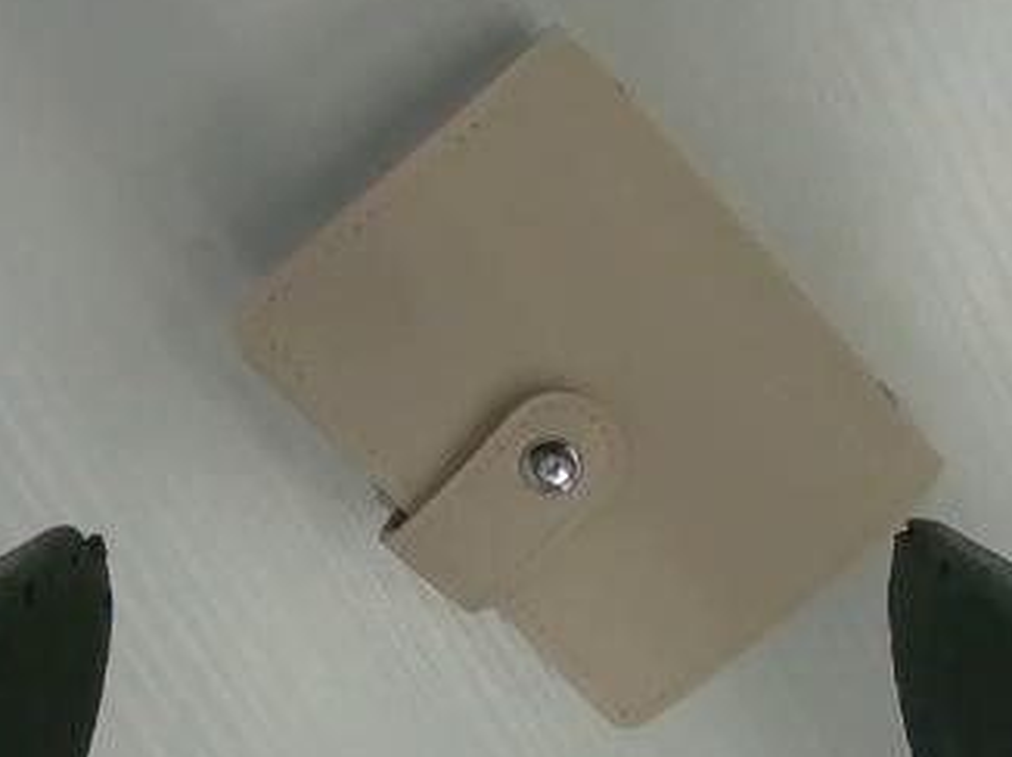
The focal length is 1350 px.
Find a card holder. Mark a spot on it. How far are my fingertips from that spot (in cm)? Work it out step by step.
Where the fingertips would meet: at (494, 547), depth: about 14.9 cm
Card holder: at (541, 336), depth: about 22.1 cm
Forward = object depth - fingertip depth = 22.1 - 14.9 = 7.2 cm
Right of the fingertips: about 0.7 cm
Down from the fingertips: about -2.6 cm
Distance = sqrt(forward^2 + right^2 + down^2) = sqrt(7.2^2 + 0.7^2 + (-2.6)^2) = 7.7 cm
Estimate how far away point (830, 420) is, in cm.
23.3
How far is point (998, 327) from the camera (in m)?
0.247
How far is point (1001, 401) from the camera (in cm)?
25.1
